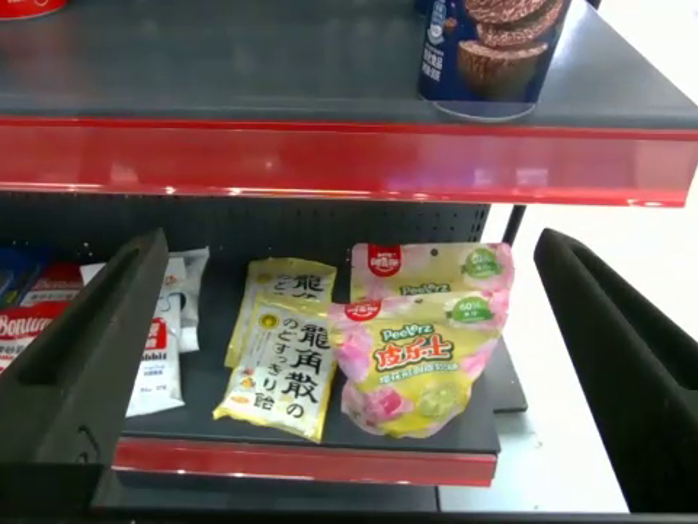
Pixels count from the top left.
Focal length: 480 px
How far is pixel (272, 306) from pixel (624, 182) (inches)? 19.4 inches
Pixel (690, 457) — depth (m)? 0.077 metres
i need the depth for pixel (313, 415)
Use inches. 22.8 inches
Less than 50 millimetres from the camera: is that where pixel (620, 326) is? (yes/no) No
